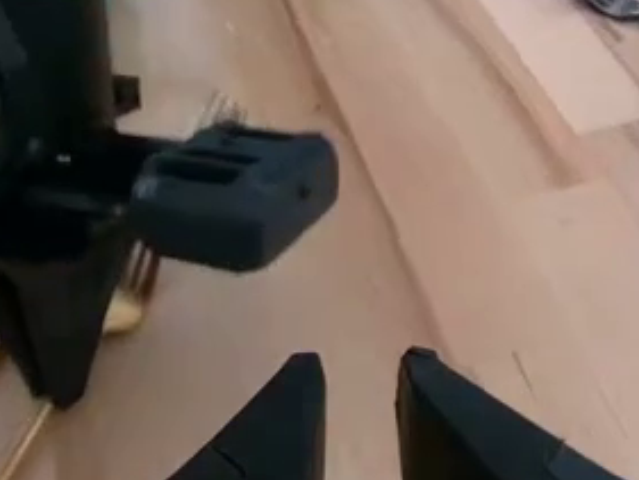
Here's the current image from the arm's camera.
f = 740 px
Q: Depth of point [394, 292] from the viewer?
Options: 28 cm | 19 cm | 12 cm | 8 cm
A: 28 cm
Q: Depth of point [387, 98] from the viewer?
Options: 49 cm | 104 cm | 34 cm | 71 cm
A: 34 cm
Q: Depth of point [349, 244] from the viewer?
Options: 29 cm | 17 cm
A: 29 cm
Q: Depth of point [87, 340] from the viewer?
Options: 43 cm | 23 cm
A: 23 cm
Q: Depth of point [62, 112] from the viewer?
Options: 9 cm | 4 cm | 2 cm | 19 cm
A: 19 cm
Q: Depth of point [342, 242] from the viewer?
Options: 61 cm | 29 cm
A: 29 cm
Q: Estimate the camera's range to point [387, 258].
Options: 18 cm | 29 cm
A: 29 cm
